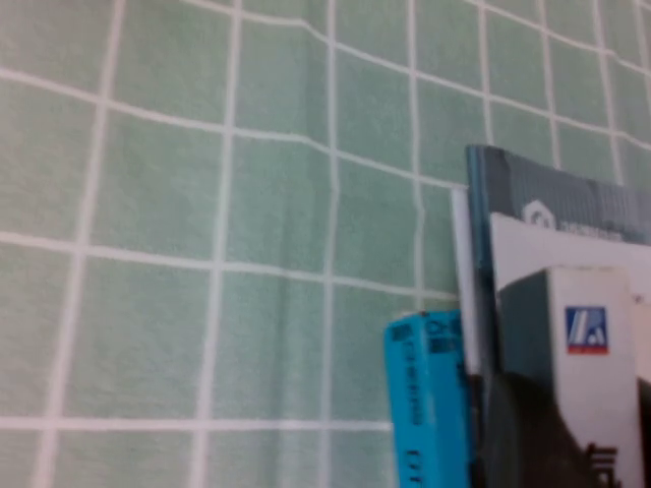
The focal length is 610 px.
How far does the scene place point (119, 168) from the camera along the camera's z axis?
220 mm

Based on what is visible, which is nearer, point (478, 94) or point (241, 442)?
point (241, 442)

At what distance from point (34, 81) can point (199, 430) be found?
134mm

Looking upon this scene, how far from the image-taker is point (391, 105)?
294 mm

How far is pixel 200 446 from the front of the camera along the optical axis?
0.205 metres

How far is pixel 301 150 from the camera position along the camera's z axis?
0.848 feet

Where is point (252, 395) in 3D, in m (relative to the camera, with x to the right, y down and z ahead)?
(-0.023, 0.051, 0.217)

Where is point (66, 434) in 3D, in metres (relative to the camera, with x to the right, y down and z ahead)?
(-0.076, 0.056, 0.189)

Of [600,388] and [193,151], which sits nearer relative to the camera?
[600,388]

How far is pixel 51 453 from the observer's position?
185 millimetres

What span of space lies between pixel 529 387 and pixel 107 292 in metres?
0.145

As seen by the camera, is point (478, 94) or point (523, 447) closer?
point (523, 447)

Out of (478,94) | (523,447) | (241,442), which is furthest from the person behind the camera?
(478,94)

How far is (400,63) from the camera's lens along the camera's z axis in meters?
0.305

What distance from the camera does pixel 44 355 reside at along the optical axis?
192 mm

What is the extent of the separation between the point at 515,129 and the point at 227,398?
21.3cm

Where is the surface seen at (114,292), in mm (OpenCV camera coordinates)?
(-68, 14, 207)

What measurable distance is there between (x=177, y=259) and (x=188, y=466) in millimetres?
70

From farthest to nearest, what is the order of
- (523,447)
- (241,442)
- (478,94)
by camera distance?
(478,94)
(241,442)
(523,447)

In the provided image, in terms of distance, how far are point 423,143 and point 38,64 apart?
169 millimetres

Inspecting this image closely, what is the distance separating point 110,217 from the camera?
0.214 metres

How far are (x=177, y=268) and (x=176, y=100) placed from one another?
68 millimetres

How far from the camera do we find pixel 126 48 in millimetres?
236
